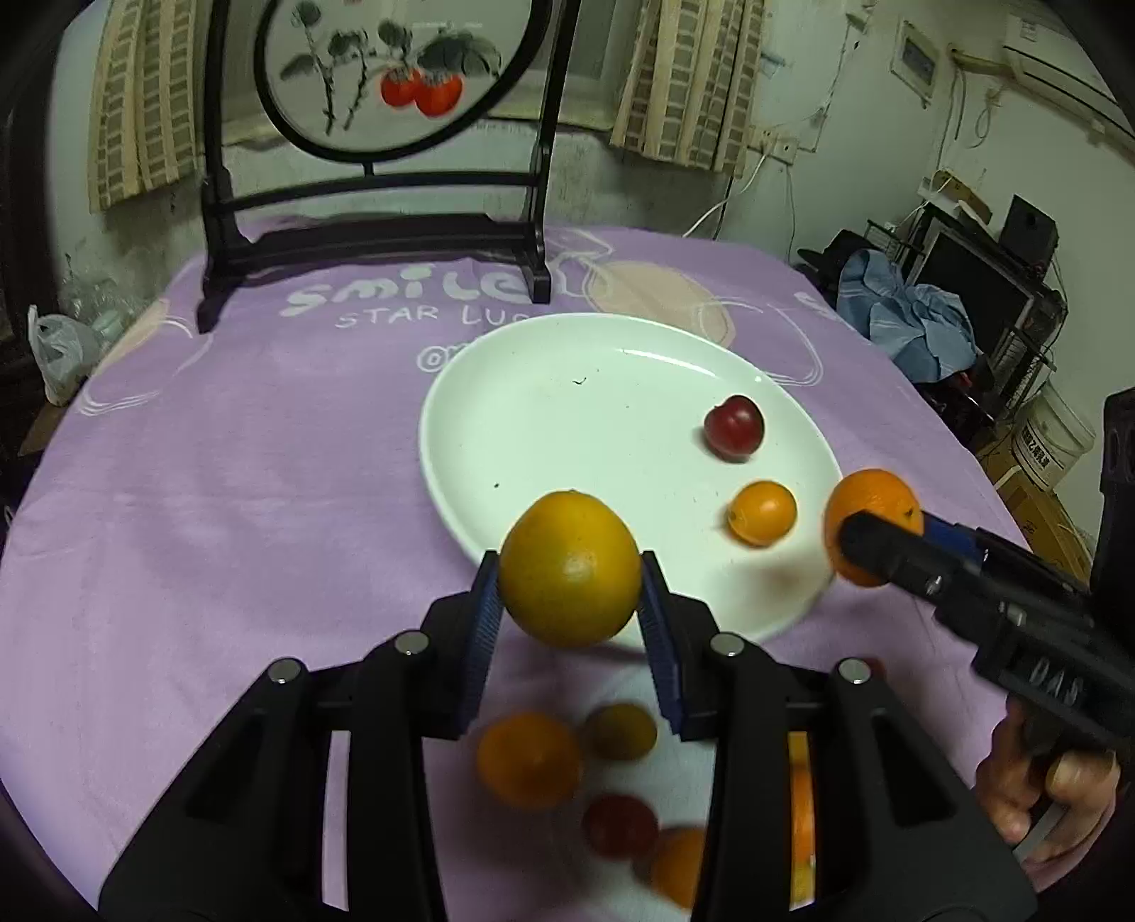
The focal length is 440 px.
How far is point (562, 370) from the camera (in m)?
0.307
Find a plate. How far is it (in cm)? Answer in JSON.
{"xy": [596, 405], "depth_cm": 29.4}
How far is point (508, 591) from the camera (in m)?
0.103
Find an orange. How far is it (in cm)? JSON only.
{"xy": [569, 555], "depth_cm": 10.0}
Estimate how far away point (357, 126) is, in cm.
28.7
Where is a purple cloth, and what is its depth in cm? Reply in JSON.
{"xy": [226, 507], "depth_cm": 18.7}
